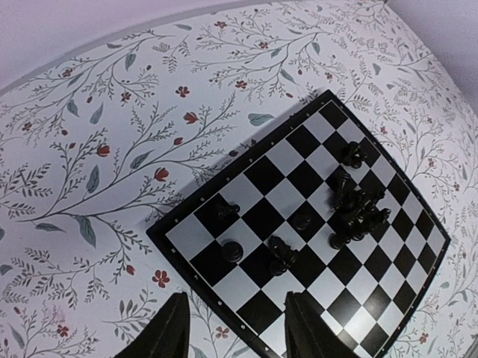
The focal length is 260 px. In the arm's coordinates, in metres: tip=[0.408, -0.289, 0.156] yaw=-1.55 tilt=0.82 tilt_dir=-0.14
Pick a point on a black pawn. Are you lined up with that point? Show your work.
Black pawn: at (233, 251)
Spot straight below the gripper: (214, 284)
Offset right in the picture ~ 0.017 m
Offset up in the picture ~ 0.030 m
Picture right, in the arm's axes = (cos(yaw), sin(yaw)) = (cos(-1.55), sin(-1.55)) = (0.021, -1.000)
Picture up, in the arm's axes = (-sin(yaw), cos(yaw)) = (1.000, 0.021)
Move = offset right * picture right + offset up * picture up = 0.017 * (0.021, -1.000) + 0.030 * (1.000, 0.021) = (0.030, -0.016) m
New position = tip + move = (0.408, -0.289) + (0.030, -0.016) = (0.438, -0.305) m
Distance to move = sqrt(0.030**2 + (-0.016)**2) = 0.034 m
Lined up (within 0.02 m)? 0.034 >= 0.02, so no
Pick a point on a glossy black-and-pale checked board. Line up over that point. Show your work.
Glossy black-and-pale checked board: at (366, 287)
Spot straight below the gripper: (214, 284)
Offset right in the picture ~ 0.160 m
Offset up in the picture ~ -0.016 m
Picture right, in the arm's axes = (cos(yaw), sin(yaw)) = (cos(-1.55), sin(-1.55)) = (0.021, -1.000)
Picture up, in the arm's axes = (-sin(yaw), cos(yaw)) = (1.000, 0.021)
Move = offset right * picture right + offset up * picture up = 0.160 * (0.021, -1.000) + (-0.016) * (1.000, 0.021) = (-0.013, -0.160) m
New position = tip + move = (0.408, -0.289) + (-0.013, -0.160) = (0.395, -0.449) m
Distance to move = sqrt((-0.013)**2 + (-0.160)**2) = 0.161 m
Lined up before moving (within 0.02 m)? 0.161 >= 0.02, so no
